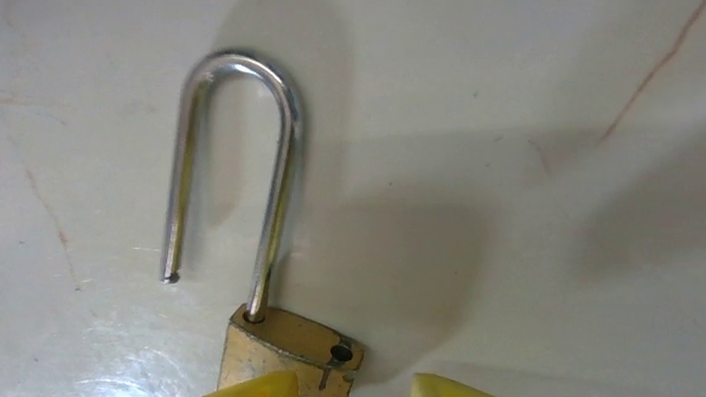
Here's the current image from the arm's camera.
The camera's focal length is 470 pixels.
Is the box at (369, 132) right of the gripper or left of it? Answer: not in view
